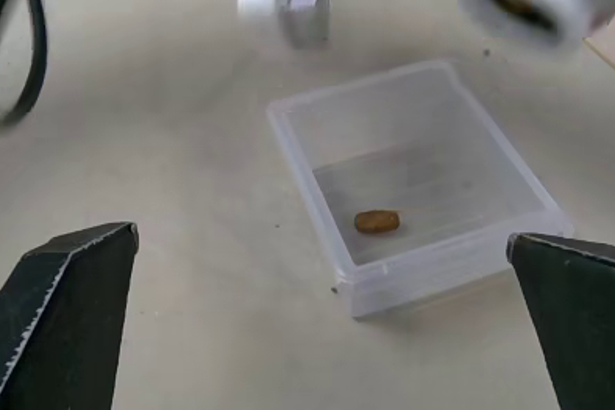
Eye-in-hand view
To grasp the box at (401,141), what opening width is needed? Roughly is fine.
10 cm

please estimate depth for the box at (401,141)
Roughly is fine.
31 cm

